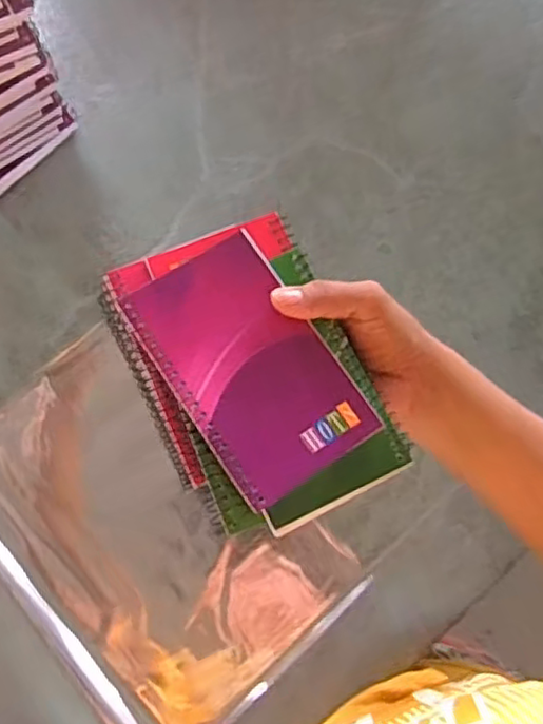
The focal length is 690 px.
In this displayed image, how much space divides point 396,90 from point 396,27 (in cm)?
5.4

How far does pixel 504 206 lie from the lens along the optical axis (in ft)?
1.788

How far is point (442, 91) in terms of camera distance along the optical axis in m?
0.558

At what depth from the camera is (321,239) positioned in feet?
1.729

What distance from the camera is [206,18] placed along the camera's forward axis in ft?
1.808

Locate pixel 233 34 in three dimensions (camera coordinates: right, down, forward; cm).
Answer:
(-3.1, -26.3, 55.0)

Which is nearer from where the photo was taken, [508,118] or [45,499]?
[45,499]

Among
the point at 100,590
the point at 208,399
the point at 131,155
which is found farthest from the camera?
the point at 131,155

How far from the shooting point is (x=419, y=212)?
54.1 centimetres

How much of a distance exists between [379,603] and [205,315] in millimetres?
251

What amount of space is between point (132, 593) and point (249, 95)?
384 mm

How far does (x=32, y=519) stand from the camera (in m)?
0.480

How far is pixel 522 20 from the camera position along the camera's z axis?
0.584 meters

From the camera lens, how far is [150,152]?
0.527 meters

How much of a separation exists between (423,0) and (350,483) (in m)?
0.426

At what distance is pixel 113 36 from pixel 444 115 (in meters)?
0.271

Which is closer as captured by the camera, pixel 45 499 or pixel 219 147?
pixel 45 499

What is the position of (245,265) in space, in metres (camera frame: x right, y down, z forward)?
(-0.015, -0.052, 0.369)

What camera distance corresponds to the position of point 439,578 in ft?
1.605

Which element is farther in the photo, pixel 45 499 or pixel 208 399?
pixel 45 499

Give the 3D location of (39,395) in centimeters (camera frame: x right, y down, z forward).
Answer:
(-16.9, 2.4, 49.1)

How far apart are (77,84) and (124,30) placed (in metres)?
0.059

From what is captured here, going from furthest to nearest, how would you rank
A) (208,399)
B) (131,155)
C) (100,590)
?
(131,155) → (100,590) → (208,399)
